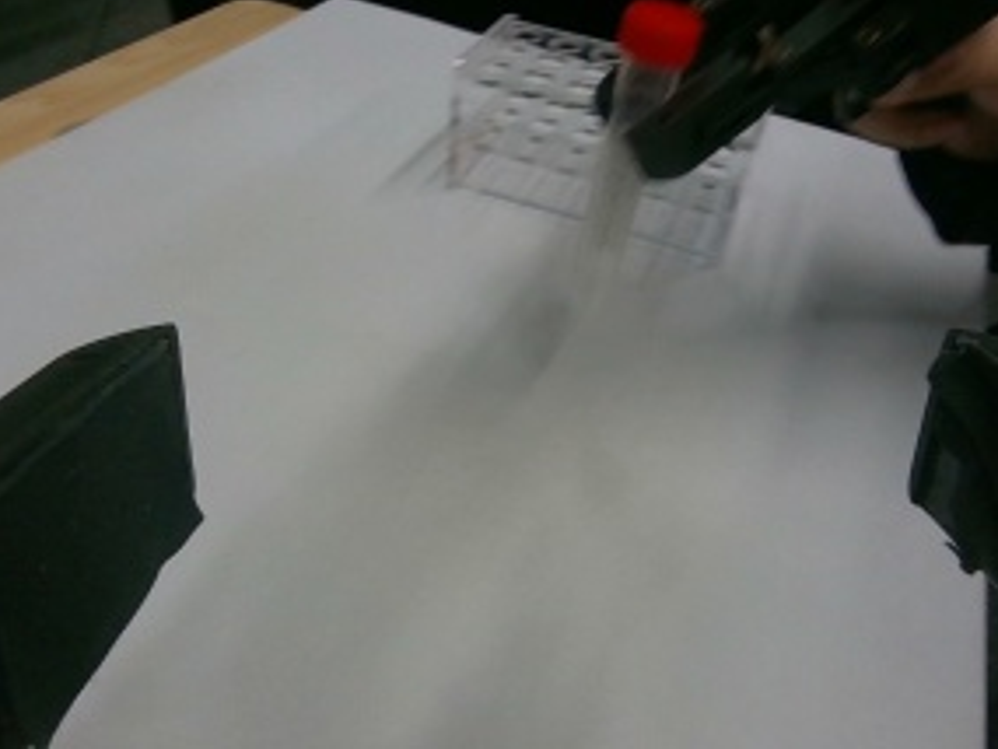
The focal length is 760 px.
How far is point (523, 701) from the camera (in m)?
0.23
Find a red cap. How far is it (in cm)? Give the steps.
Position in the image: (663, 26)
Opposite edges: (620, 22), (698, 41)
Span in the image = sqrt((698 - 620)**2 + (41 - 22)**2) = 80 px
Physical span ~ 2.2 cm
Depth = focal length * physical span / span in the image = 760 * 2.2 / 80 = 20.9 cm
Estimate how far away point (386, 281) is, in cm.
36.4
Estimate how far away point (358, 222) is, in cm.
39.7
